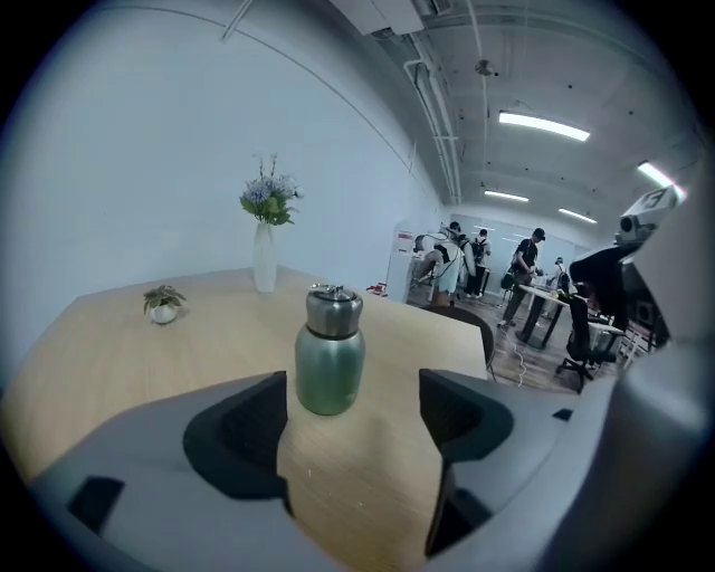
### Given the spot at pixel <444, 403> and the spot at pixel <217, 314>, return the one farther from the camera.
spot at pixel <217, 314>

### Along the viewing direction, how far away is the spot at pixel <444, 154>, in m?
2.498

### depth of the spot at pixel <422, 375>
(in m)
0.083

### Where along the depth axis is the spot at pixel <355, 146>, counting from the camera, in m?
1.274

